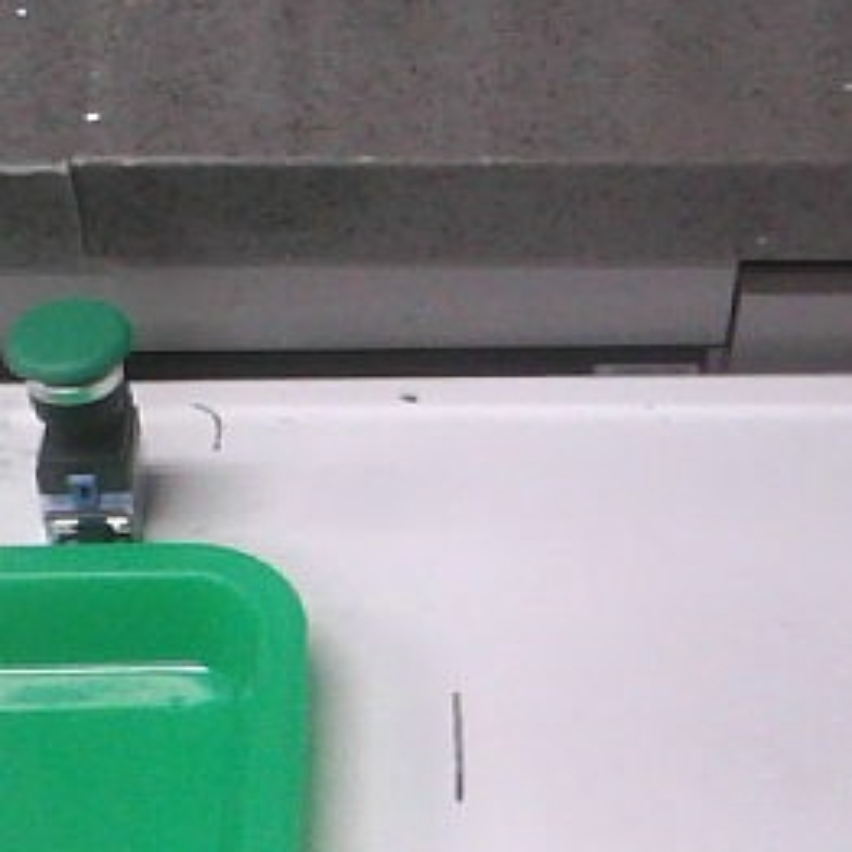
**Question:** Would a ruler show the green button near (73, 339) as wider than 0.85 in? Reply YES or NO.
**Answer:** YES.

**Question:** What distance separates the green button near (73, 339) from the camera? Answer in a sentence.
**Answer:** The green button near (73, 339) sits 0.479 m from the camera.

